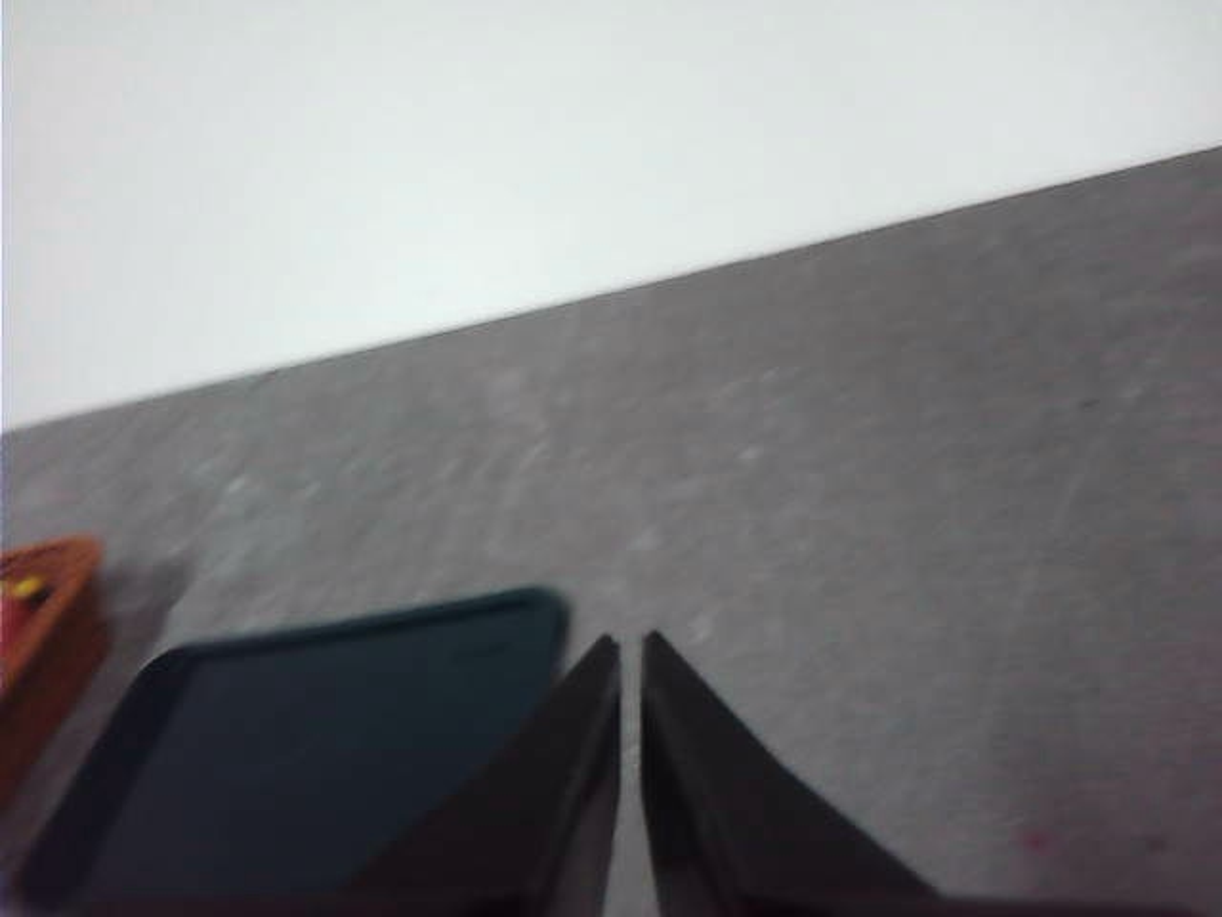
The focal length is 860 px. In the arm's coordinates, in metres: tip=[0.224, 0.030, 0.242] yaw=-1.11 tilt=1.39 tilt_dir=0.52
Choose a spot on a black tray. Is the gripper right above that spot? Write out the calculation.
Black tray: pixel (306, 738)
Where the gripper would land: below the picture
Error right in the picture ≈ -0.241 m
Error up in the picture ≈ 0.209 m
Picture right, in the arm's axes = (cos(yaw), sin(yaw)) = (cos(-1.11), sin(-1.11)) = (0.445, -0.896)
Picture up, in the arm's axes = (-sin(yaw), cos(yaw)) = (0.896, 0.445)
Move = error right · picture right + error up · picture up = -0.241 · (0.445, -0.896) + 0.209 · (0.896, 0.445) = (0.080, 0.309) m
Goal = tip + move = (0.224, 0.030) + (0.080, 0.309) = (0.304, 0.339) m
Distance to move = √(0.080² + 0.309²) = 0.319 m
Lined up (within 0.02 m)? 0.319 ≥ 0.02, so no
